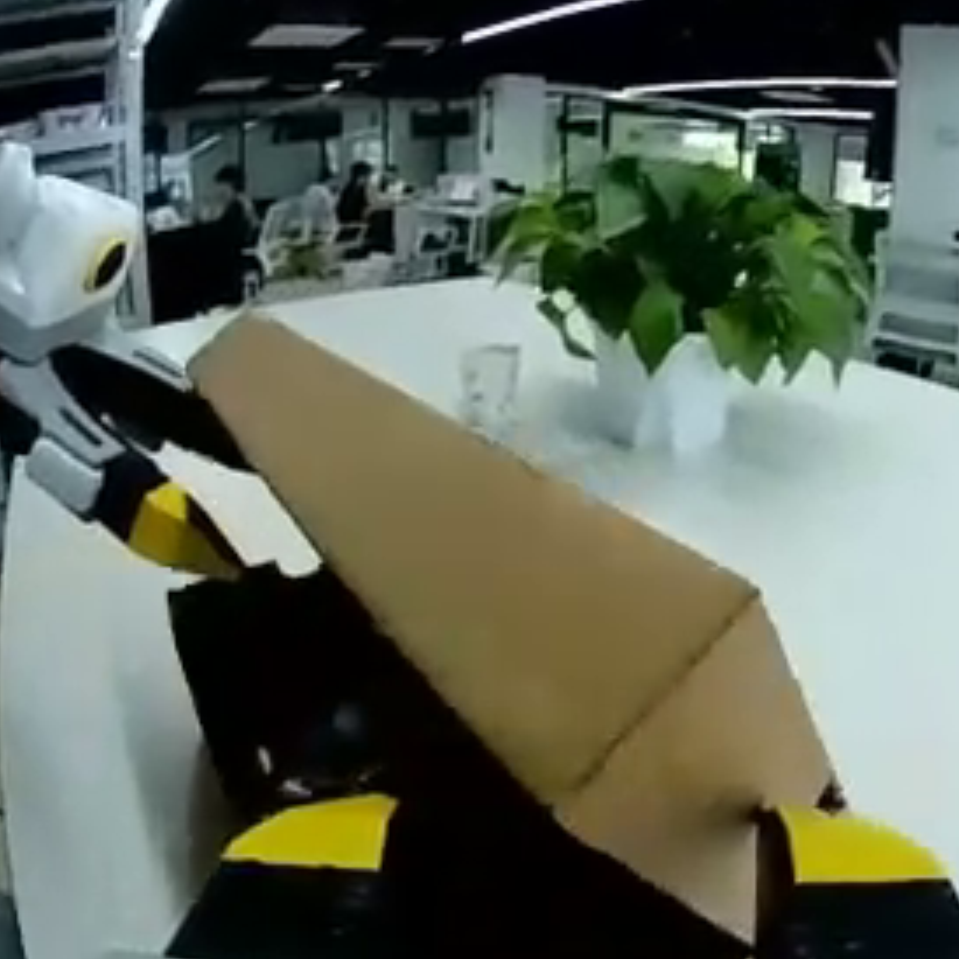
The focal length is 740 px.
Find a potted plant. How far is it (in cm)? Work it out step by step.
Position in the image: (708, 274)
Edges: (606, 161), (758, 380)
Span in the image = sqrt((758 - 606)**2 + (380 - 161)**2) = 267 px
True span ~ 24.6 cm
Distance = focal length * true span / span in the image = 740 * 24.6 / 267 = 68.2 cm
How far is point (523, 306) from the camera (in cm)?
151.2
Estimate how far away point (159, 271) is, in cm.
228.9
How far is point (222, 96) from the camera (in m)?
5.30
